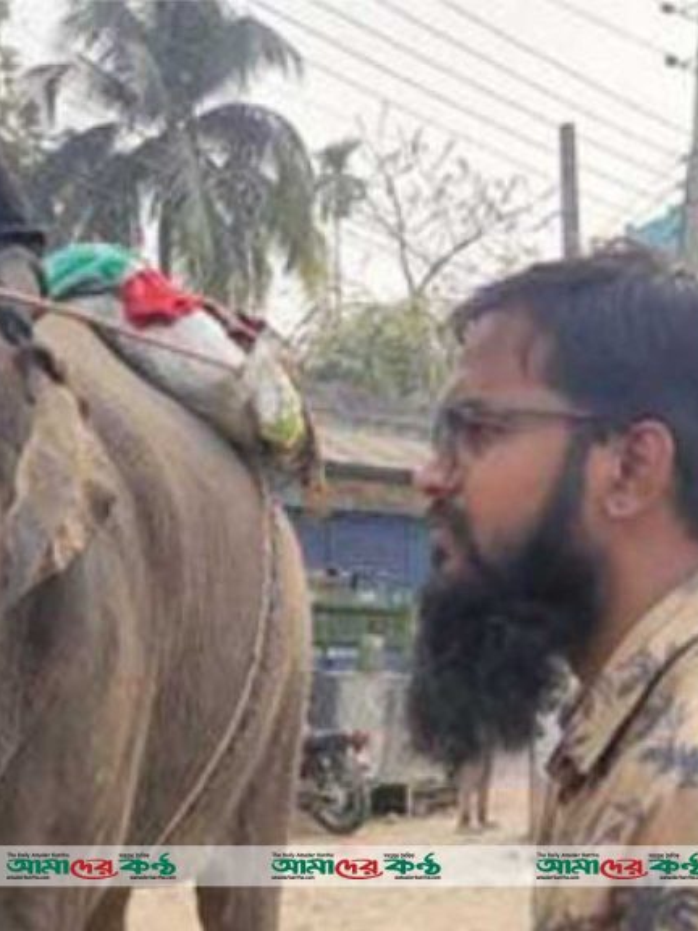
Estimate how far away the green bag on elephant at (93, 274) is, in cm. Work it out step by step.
Endpoints: (42, 276), (143, 262)
Physical size: about 27.0 cm
Apparent size = sqrt((143 - 42)^2 + (276 - 262)^2) = 102 px
Focal length: about 2050 px
Depth = focal length * physical size / apparent size = 2050 * 27.0 / 102 = 542.6 cm
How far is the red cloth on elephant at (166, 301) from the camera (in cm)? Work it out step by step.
Endpoints: (120, 299), (201, 299)
Physical size: about 21.4 cm
Apparent size = 201 - 120 = 81 px
Depth = focal length * physical size / apparent size = 2050 * 21.4 / 81 = 541.6 cm
